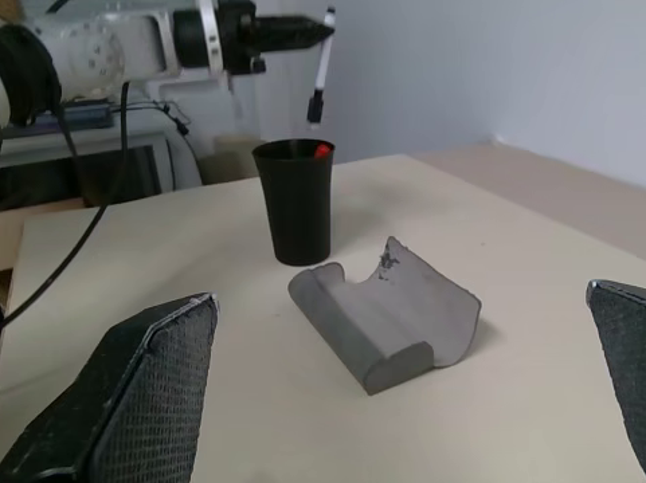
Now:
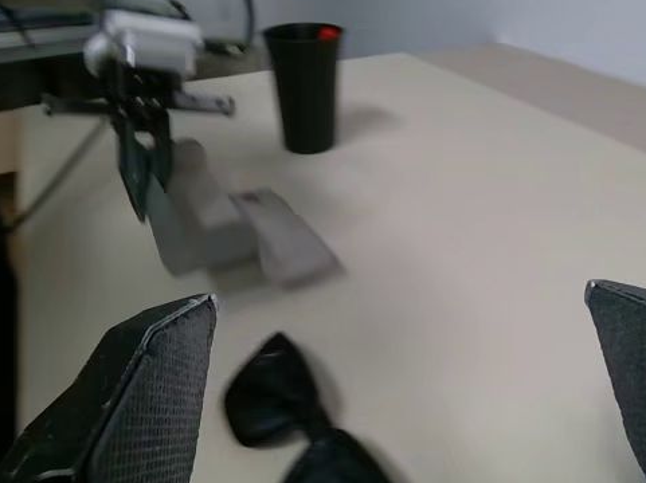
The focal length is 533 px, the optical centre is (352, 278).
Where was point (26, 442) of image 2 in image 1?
on the gripper
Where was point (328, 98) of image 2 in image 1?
[319, 211]
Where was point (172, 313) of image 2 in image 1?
on the gripper
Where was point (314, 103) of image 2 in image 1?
[305, 217]
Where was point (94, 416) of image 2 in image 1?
on the gripper
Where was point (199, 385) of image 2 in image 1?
on the gripper
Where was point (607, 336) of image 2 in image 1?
on the gripper
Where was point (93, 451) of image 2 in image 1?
on the gripper
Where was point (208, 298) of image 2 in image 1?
on the gripper
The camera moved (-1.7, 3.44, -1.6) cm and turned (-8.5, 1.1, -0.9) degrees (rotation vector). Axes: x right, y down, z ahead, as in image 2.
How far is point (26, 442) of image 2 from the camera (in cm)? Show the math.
In image 1: it moves with the camera, so can't triangulate
Depth ≈ 5.8 cm
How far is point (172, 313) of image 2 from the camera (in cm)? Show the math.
In image 1: it moves with the camera, so can't triangulate
Depth ≈ 8.2 cm
